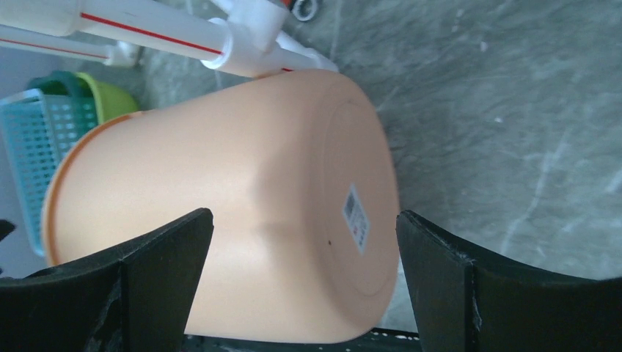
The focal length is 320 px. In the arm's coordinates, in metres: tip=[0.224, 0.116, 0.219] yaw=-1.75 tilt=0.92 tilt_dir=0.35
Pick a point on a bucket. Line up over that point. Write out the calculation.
Bucket: at (266, 152)
Where the gripper would land: (426, 174)
Offset right in the image: about -0.036 m
Offset up in the image: about 0.028 m
Image right, in the arm's axes = (cos(yaw), sin(yaw)) = (cos(-1.75), sin(-1.75)) = (-0.178, -0.984)
Image up, in the arm's axes = (-sin(yaw), cos(yaw)) = (0.984, -0.178)
Move = offset right * image right + offset up * image up = -0.036 * (-0.178, -0.984) + 0.028 * (0.984, -0.178) = (0.034, 0.030) m
Goal = tip + move = (0.224, 0.116) + (0.034, 0.030) = (0.258, 0.146) m
Length of the move = sqrt(0.034^2 + 0.030^2) = 0.045 m
Lined up already (within 0.02 m)? 0.045 >= 0.02, so no
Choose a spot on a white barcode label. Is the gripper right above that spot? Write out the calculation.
White barcode label: at (355, 215)
Where the gripper would land: (426, 174)
Offset right in the image: about -0.008 m
Offset up in the image: about -0.016 m
Image right, in the arm's axes = (cos(yaw), sin(yaw)) = (cos(-1.75), sin(-1.75)) = (-0.178, -0.984)
Image up, in the arm's axes = (-sin(yaw), cos(yaw)) = (0.984, -0.178)
Move = offset right * image right + offset up * image up = -0.008 * (-0.178, -0.984) + (-0.016) * (0.984, -0.178) = (-0.014, 0.011) m
Goal = tip + move = (0.224, 0.116) + (-0.014, 0.011) = (0.210, 0.127) m
Length of the move = sqrt((-0.014)^2 + 0.011^2) = 0.018 m
Lined up (within 0.02 m)? 0.018 < 0.02, so yes
